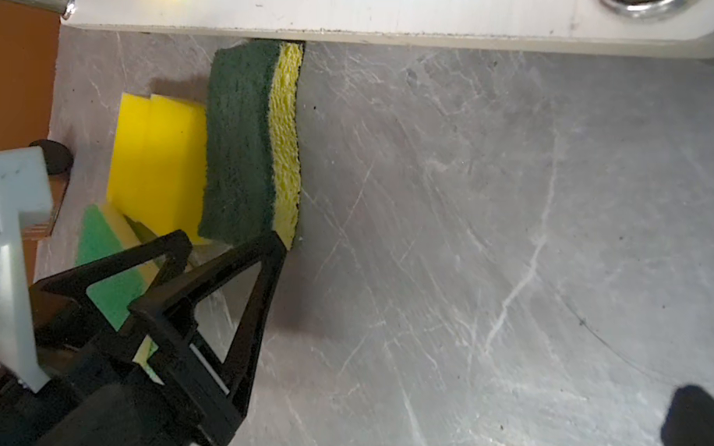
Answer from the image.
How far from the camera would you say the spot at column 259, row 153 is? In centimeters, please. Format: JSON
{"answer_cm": 29.8}

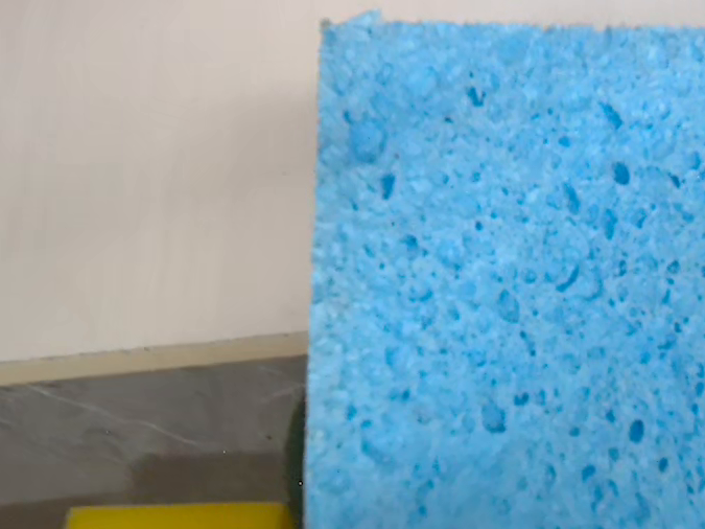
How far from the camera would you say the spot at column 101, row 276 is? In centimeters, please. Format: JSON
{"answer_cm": 25.3}

